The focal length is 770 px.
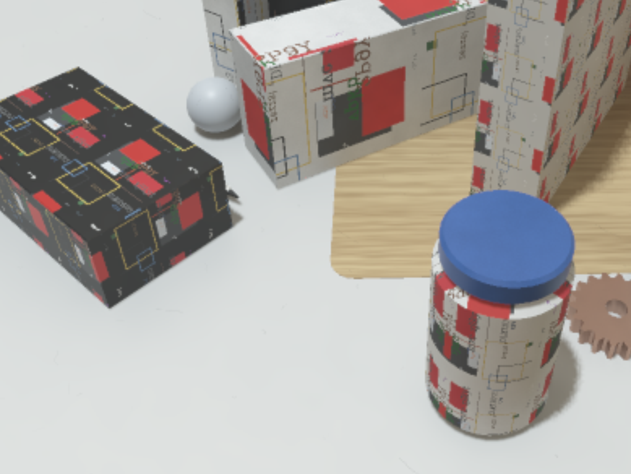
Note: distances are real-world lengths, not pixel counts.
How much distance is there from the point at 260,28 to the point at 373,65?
0.269 ft

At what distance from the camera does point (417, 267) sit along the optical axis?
1.666 ft

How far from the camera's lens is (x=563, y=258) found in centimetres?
34.2

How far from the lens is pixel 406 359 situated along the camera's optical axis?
45.9 cm

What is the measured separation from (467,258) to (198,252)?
0.234 metres

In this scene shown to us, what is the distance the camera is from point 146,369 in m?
0.470

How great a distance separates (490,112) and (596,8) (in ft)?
0.308

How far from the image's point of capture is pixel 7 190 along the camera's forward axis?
52.8 cm

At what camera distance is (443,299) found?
0.364 m

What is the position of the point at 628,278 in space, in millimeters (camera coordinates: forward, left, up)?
(488, -204, -29)

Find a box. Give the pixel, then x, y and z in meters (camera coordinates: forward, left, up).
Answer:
[357, 75], at (0.536, -0.029, 0.113)

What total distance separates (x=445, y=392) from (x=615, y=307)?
0.136 m

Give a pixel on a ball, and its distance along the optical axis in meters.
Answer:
[213, 104], 0.591 meters

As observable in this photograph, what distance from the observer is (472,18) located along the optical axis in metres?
0.552

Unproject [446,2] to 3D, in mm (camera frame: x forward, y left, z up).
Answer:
(550, -95, 172)

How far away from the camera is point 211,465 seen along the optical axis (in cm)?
42.5

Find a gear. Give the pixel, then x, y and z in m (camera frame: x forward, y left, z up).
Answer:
[609,328], at (0.446, -0.173, -0.055)
